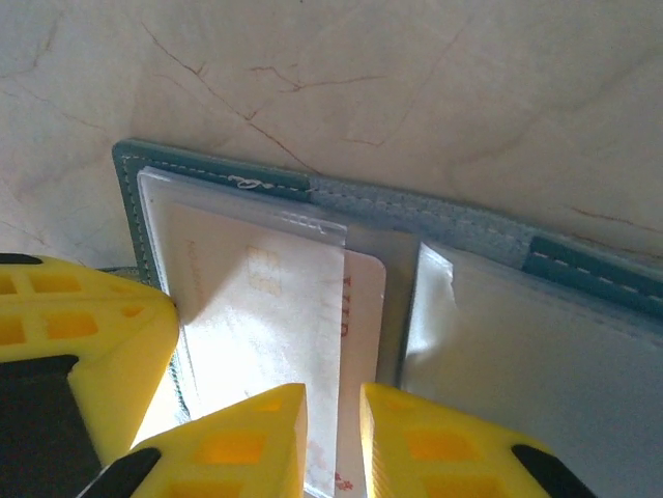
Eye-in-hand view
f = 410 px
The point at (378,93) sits 0.070 m from the camera.
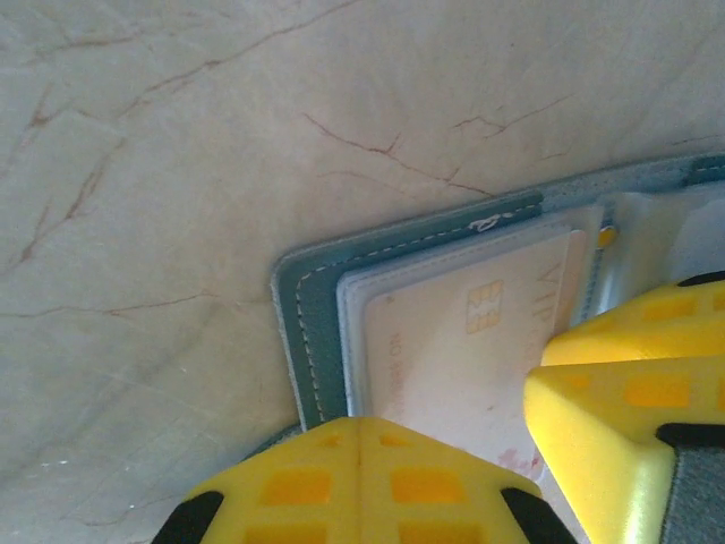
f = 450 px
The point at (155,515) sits 0.092 m from the camera.
